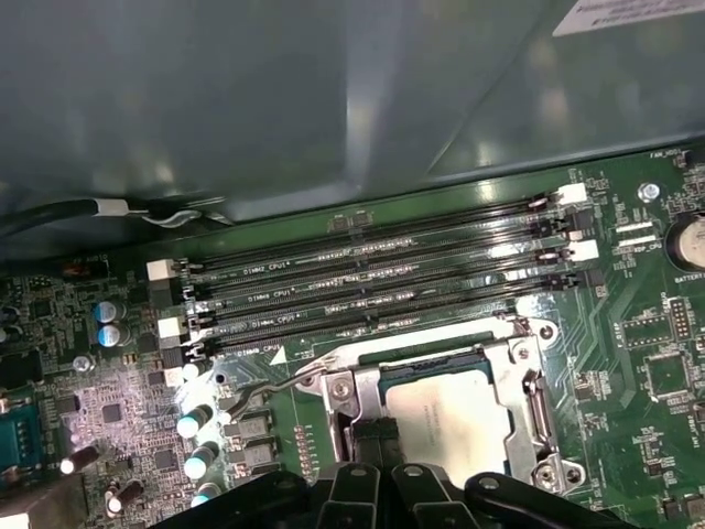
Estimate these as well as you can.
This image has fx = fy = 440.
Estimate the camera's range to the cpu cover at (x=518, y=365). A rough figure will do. about 16 centimetres
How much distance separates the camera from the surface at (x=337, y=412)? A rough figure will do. about 16 centimetres
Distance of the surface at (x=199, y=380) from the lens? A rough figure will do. about 17 centimetres
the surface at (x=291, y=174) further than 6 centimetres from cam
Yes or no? yes
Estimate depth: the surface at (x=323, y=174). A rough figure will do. about 14 centimetres
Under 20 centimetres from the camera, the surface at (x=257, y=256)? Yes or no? yes
